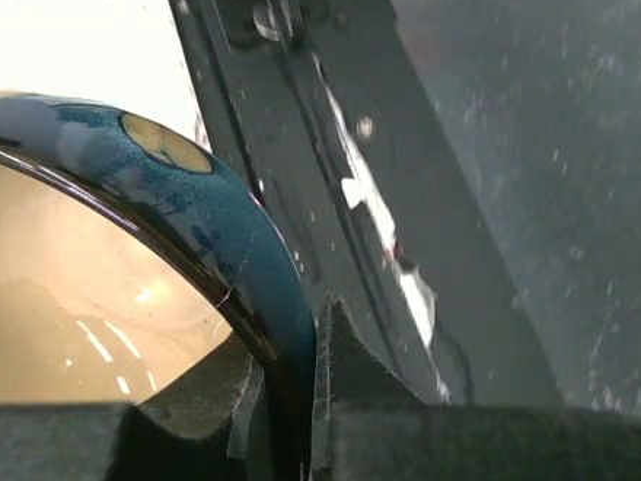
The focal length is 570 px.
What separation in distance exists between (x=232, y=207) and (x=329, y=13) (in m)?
0.314

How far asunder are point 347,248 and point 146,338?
0.633 ft

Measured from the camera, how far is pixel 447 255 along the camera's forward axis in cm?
33.5

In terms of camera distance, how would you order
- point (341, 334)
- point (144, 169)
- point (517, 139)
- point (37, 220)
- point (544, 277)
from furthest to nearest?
point (517, 139) → point (544, 277) → point (37, 220) → point (341, 334) → point (144, 169)

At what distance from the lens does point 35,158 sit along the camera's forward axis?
84 millimetres

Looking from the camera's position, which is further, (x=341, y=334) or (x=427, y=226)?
(x=427, y=226)

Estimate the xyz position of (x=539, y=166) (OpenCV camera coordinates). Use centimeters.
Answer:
(13.7, -4.6, 35.4)

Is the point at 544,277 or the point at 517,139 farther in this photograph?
the point at 517,139

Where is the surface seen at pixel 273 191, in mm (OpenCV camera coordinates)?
(-29, -30, 347)

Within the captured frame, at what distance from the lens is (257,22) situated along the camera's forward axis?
37.7cm

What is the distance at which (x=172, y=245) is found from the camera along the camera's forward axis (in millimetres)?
86

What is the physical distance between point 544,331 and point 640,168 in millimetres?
128

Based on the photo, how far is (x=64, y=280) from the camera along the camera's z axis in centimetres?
15.3

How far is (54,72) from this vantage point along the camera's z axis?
0.365 m

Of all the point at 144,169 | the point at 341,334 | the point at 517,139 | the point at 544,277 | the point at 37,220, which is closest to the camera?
the point at 144,169

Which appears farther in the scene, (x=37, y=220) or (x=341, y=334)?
(x=37, y=220)

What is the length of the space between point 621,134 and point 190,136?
0.904 feet

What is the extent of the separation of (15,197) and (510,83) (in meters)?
0.318

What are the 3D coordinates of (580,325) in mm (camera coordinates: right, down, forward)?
(150, 49, 325)

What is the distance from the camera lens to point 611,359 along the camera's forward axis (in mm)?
320

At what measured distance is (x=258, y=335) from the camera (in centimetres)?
9.4

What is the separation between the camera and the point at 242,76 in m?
0.369

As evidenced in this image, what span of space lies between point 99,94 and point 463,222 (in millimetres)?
241
